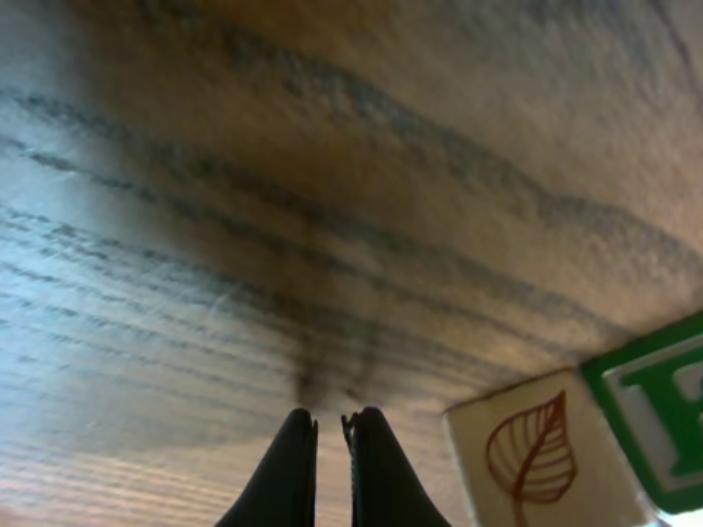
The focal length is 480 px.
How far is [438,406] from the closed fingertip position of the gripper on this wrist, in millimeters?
27

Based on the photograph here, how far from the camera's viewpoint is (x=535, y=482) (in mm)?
89

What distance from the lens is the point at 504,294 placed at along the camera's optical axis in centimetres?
8.0

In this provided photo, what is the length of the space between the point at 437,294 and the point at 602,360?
0.04m

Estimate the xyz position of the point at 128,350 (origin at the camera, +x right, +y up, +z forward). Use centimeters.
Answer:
(-3.7, -1.5, 7.7)

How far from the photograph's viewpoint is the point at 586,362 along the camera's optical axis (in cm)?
9.9

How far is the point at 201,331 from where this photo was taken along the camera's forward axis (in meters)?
0.08

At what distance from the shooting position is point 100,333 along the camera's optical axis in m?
0.07

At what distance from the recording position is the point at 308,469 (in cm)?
7.5

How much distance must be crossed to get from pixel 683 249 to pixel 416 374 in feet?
0.16

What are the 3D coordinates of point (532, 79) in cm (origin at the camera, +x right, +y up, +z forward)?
(2.0, 2.0, 5.3)

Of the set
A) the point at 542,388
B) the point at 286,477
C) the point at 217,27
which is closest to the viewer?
the point at 217,27

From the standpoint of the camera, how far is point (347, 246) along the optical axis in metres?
0.07

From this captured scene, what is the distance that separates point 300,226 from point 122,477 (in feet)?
0.29

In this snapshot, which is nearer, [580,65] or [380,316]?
[580,65]

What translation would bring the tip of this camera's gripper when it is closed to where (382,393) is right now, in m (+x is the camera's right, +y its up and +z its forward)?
(0.012, 0.007, 0.002)

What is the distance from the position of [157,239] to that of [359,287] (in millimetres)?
30

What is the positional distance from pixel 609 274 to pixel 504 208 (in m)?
0.03

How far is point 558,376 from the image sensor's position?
0.325 ft

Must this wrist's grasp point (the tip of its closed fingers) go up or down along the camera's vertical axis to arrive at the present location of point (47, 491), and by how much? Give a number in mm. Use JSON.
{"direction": "down", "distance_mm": 22}

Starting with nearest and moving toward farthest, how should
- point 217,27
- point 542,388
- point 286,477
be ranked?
point 217,27 → point 286,477 → point 542,388

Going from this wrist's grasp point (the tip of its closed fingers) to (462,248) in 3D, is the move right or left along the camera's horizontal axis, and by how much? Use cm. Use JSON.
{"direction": "right", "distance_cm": 2.2}

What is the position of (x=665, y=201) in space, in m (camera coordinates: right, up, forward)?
(0.045, 0.009, 0.070)

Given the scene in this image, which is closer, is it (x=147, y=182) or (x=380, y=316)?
(x=147, y=182)

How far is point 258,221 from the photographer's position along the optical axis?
0.202 feet

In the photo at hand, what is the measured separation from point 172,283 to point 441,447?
85 millimetres

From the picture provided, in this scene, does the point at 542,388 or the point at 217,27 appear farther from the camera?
the point at 542,388
